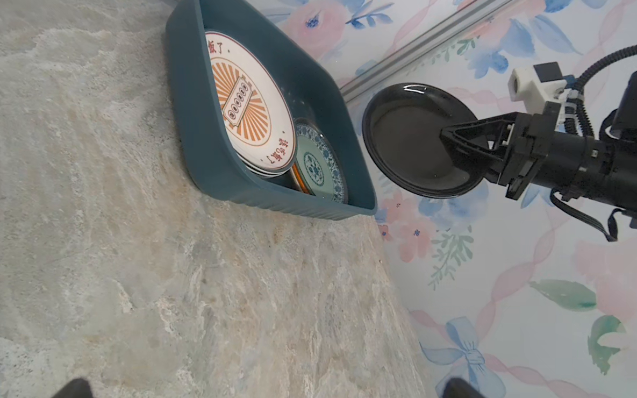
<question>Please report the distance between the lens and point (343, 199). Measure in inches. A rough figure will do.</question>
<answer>About 23 in.</answer>
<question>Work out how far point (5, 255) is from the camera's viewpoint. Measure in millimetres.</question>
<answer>About 192 mm.</answer>
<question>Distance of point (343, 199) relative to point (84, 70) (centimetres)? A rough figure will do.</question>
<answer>About 40 cm.</answer>
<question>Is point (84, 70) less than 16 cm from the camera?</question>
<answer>No.</answer>
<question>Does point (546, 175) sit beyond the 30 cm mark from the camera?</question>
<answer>Yes.</answer>
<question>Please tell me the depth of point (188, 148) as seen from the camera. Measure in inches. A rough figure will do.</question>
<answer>About 13 in.</answer>
